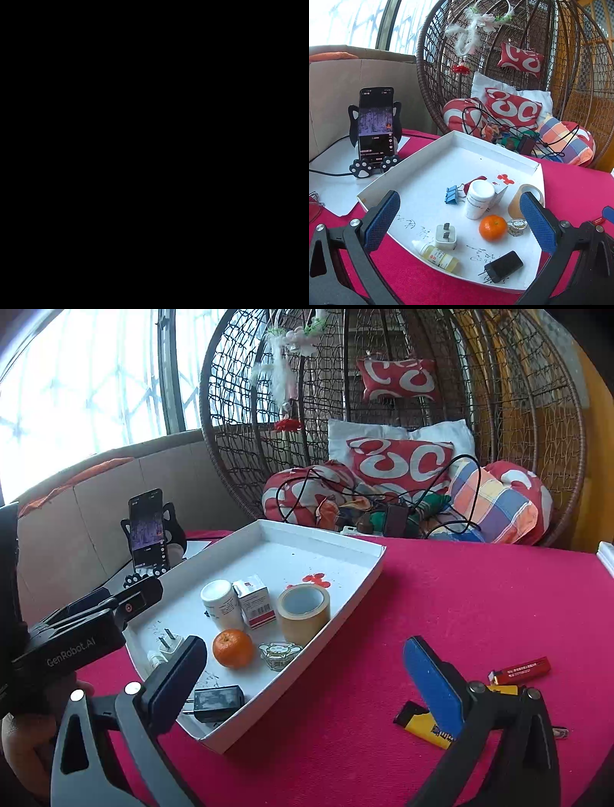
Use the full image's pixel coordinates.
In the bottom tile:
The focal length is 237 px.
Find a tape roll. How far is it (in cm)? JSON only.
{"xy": [303, 613], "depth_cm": 20.6}
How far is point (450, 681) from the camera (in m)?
0.066
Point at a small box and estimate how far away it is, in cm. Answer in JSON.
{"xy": [255, 602], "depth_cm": 24.4}
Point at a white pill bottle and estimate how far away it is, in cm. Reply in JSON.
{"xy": [221, 604], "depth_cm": 22.3}
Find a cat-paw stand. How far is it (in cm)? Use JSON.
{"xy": [176, 533], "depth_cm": 38.6}
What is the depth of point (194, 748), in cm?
14.3
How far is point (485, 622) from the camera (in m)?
0.206
